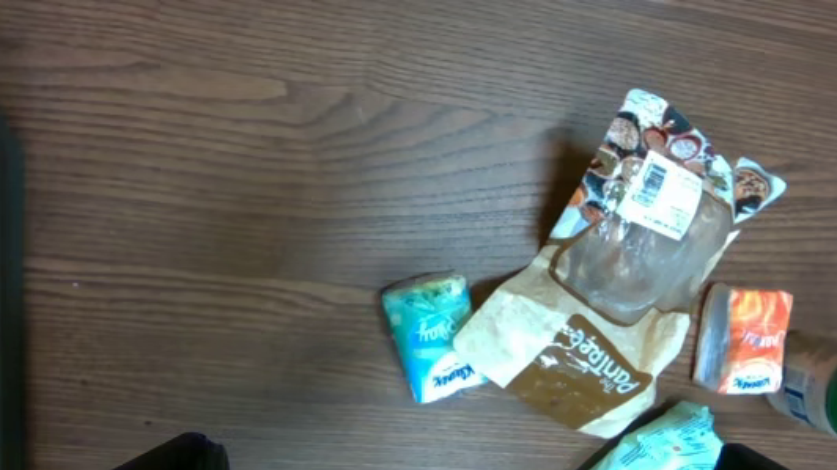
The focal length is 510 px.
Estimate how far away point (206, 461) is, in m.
0.094
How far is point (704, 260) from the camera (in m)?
0.331
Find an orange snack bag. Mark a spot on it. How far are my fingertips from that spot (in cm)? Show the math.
Where the fingertips would meet: at (459, 465), depth ≈ 9.5 cm
Orange snack bag: at (748, 313), depth ≈ 34.9 cm
Ahead = object depth − fingertip depth = 34.9 − 9.5 = 25.4 cm
Right of the fingertips ≈ 19.5 cm
Down from the fingertips ≈ -1.4 cm
Distance = √(ahead² + right² + down²) = √(25.4² + 19.5² + (-1.4)²) = 32.1 cm
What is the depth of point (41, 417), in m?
0.310
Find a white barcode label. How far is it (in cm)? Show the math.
Pixel: (660, 203)
Opposite edges: (648, 226), (679, 166)
Span in pixels = √((679 − 648)² + (226 − 166)²) = 68 px
Actual span ≈ 3.8 cm
Distance from the camera = focal length × actual span ÷ span in pixels = 510 × 3.8 ÷ 68 = 28.5 cm
